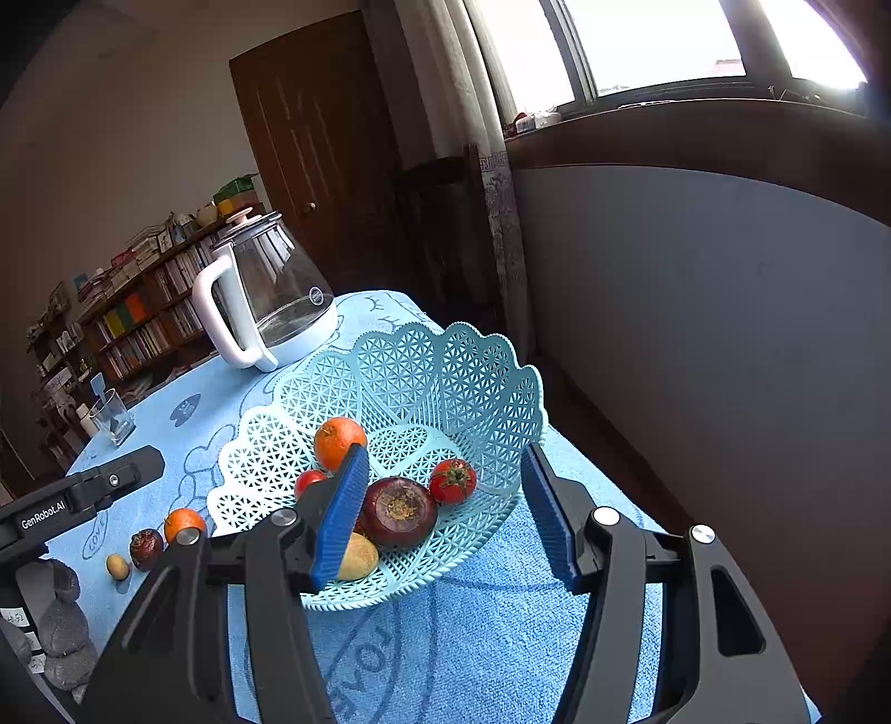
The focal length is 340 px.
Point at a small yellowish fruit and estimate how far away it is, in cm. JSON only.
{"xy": [357, 556], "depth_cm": 14.0}
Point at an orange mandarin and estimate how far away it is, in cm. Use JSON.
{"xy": [338, 442], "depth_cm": 21.3}
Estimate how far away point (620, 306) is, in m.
0.701
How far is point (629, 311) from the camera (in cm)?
67.3
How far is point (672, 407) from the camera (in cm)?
60.5
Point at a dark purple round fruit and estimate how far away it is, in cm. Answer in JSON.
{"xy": [399, 512], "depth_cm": 16.3}
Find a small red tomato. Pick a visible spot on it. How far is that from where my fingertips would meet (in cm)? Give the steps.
Where the fingertips would meet: at (444, 459), depth ≈ 12.9 cm
Small red tomato: at (453, 480), depth ≈ 17.3 cm
Ahead = object depth - fingertip depth = 17.3 - 12.9 = 4.4 cm
Right of the fingertips ≈ 0.5 cm
Down from the fingertips ≈ 2.4 cm
Total distance = √(ahead² + right² + down²) = √(4.4² + 0.5² + 2.4²) = 5.0 cm
